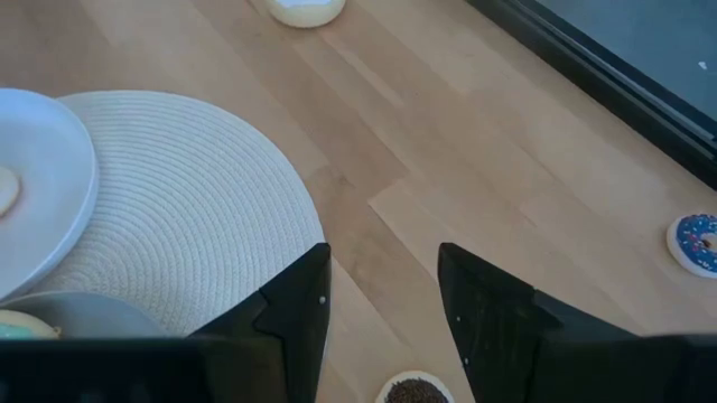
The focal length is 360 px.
Q: Straight-line distance, gripper fingertips to the blue mini located at column 697, row 240? Tell me briefly.
A: About 11.7 inches from the blue mini located at column 697, row 240.
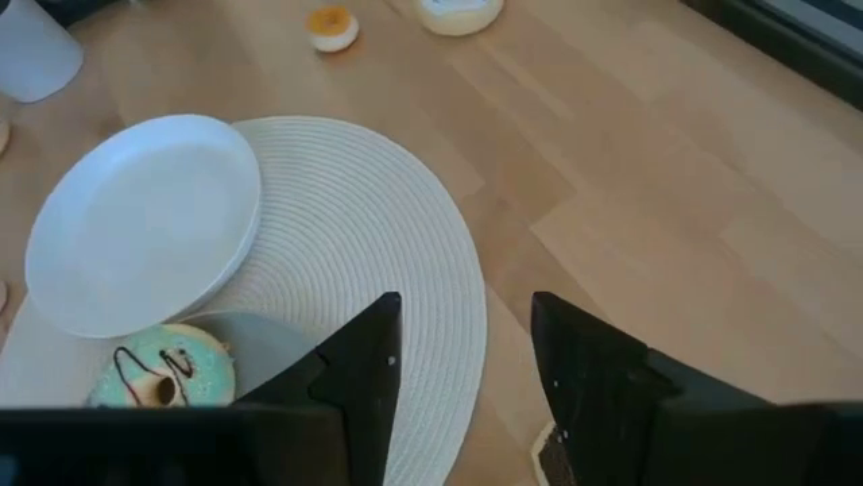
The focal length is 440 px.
Q: Straight-line distance, gripper fingertips to the green donut located at column 162, row 374? Tell me briefly.
A: About 9.7 inches from the green donut located at column 162, row 374.
